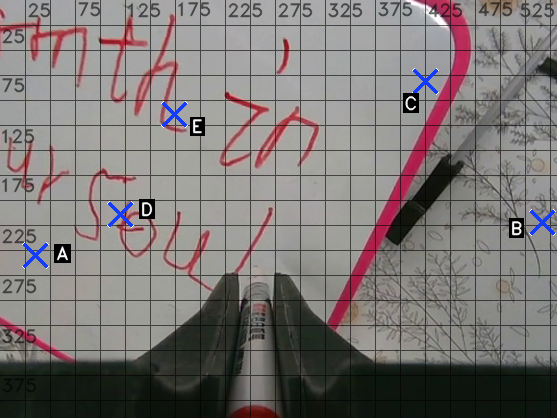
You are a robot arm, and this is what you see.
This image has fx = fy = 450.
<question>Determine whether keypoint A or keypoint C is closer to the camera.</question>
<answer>keypoint C</answer>
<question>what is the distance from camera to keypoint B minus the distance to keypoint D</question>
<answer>5.8cm</answer>
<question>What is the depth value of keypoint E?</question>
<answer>22.4cm</answer>
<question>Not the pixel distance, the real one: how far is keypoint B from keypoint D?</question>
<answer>27.3cm</answer>
